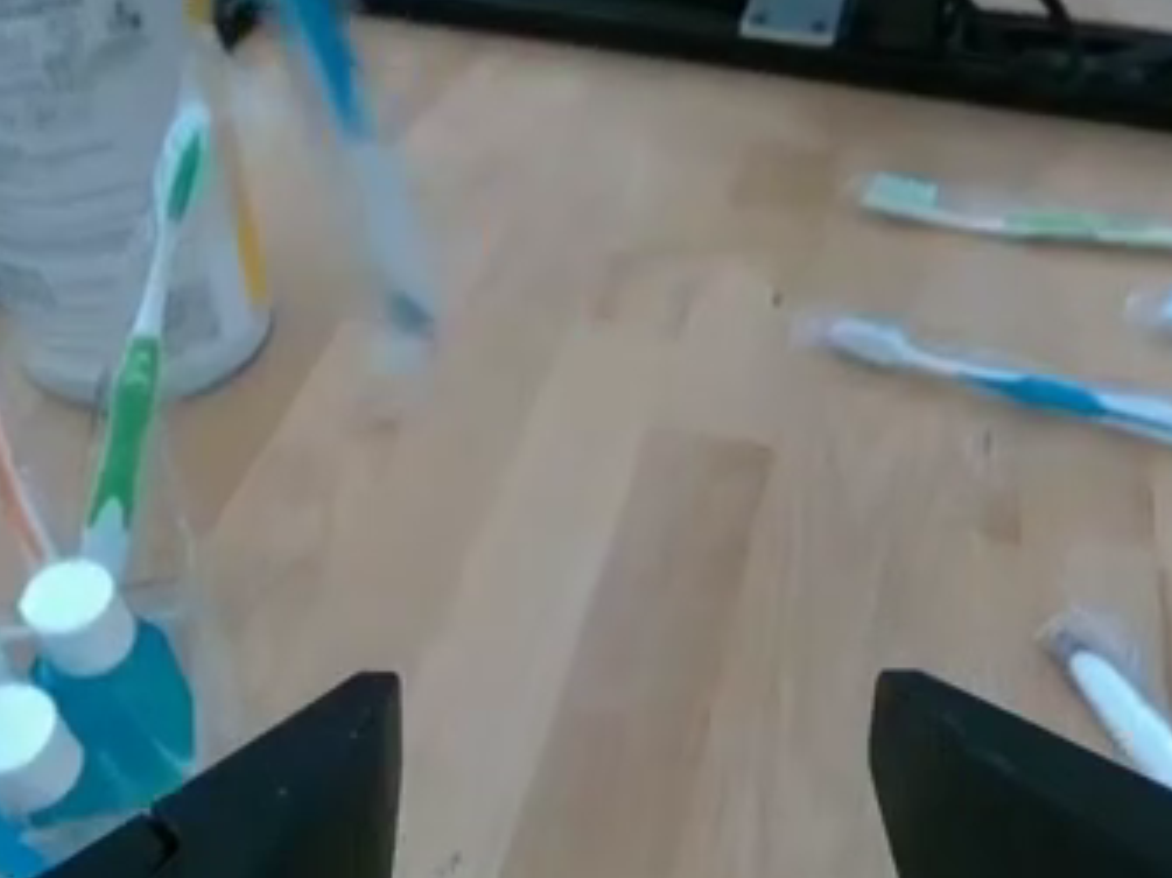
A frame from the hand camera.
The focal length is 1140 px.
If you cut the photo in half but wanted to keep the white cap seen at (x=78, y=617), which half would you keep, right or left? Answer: Left
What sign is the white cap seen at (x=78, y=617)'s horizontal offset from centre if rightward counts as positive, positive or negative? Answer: Negative
